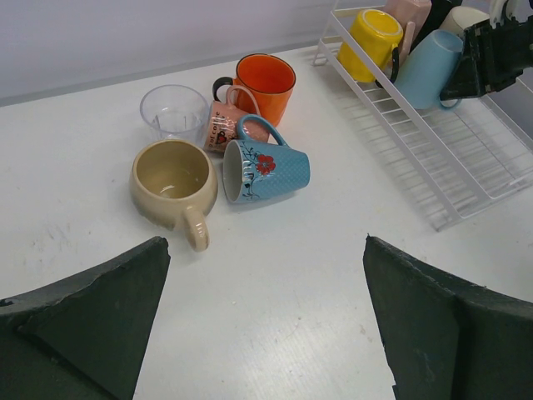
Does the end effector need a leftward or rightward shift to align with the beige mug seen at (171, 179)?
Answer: Should be left.
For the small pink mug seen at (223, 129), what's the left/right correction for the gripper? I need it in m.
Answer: Approximately 0.062 meters to the left.
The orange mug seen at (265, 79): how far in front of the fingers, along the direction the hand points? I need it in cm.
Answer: Still 40.2 centimeters.
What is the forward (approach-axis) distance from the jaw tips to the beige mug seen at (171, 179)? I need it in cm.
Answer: 20.9 centimeters more.
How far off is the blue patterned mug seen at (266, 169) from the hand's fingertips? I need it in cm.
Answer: Close to 26.0 centimeters.
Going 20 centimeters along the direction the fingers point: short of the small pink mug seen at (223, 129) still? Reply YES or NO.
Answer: YES
